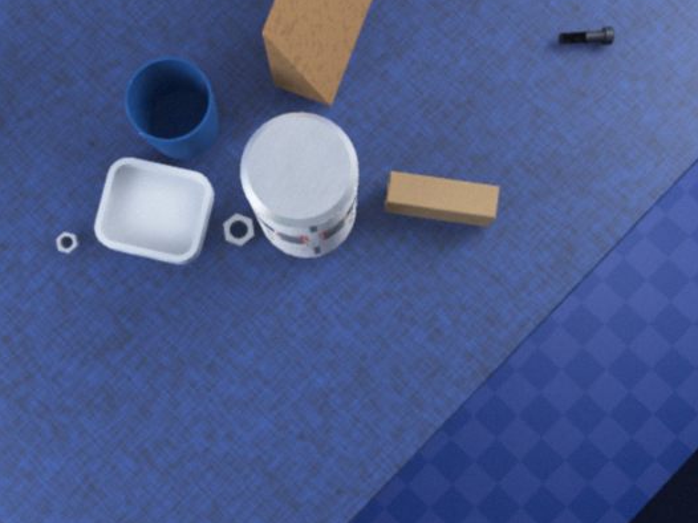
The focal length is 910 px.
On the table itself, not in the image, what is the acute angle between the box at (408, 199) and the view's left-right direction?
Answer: 8°
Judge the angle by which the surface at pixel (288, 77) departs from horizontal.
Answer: 90°
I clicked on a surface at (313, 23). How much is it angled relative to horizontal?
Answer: 66°
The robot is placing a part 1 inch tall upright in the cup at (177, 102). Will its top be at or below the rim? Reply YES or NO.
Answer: YES
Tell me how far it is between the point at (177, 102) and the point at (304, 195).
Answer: 7 inches
